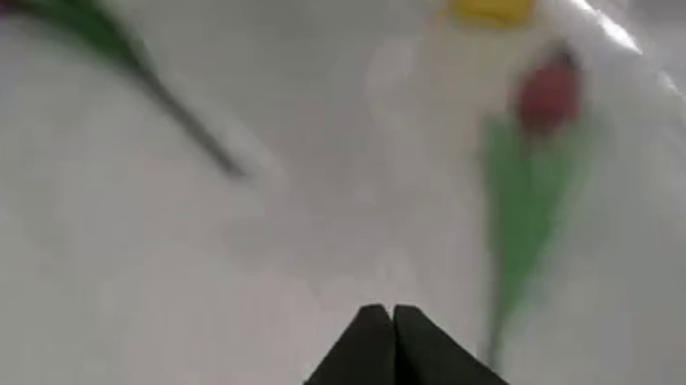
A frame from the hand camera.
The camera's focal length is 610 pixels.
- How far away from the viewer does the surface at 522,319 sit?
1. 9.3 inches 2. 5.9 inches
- 1. 9.3 inches
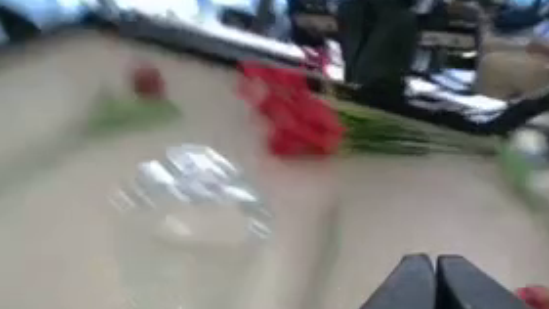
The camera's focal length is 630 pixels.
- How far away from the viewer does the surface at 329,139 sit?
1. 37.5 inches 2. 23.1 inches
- 2. 23.1 inches
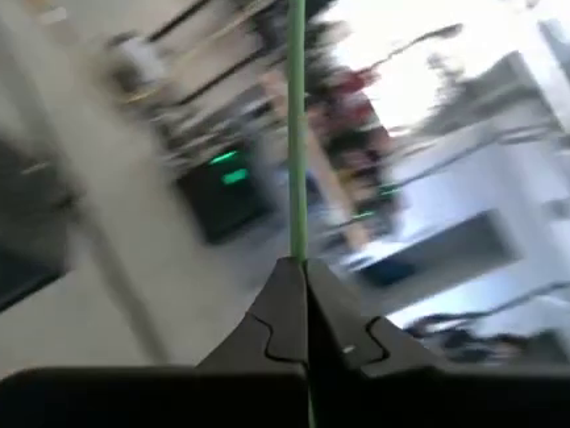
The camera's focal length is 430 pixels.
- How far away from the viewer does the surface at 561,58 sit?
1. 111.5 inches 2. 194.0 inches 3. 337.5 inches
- 1. 111.5 inches
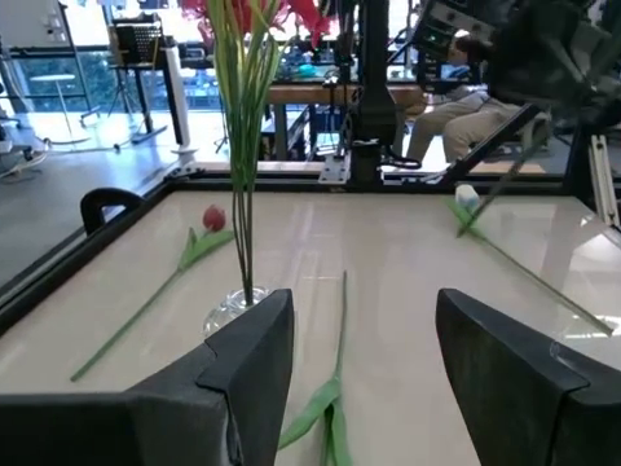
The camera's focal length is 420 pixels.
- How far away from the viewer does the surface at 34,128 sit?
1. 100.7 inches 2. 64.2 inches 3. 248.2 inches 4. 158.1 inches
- 4. 158.1 inches
